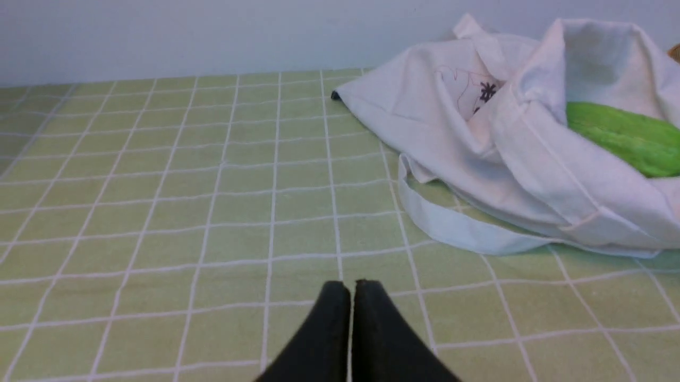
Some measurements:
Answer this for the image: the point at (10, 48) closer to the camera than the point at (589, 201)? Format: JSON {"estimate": false}
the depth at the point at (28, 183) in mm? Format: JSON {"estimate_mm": 408}
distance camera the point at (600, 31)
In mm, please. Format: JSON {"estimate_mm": 363}
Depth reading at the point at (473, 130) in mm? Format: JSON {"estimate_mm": 360}
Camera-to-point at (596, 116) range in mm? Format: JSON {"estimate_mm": 375}
